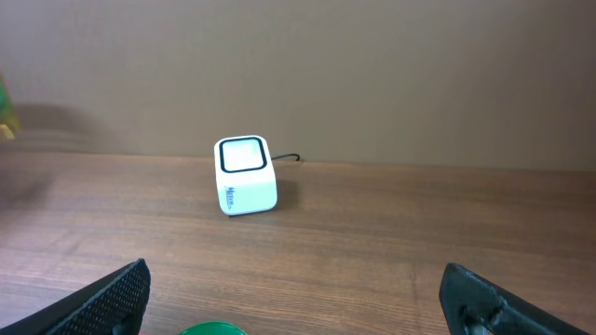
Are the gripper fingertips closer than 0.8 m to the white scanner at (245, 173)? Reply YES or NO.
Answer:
YES
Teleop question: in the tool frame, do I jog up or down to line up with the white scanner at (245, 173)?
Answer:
down
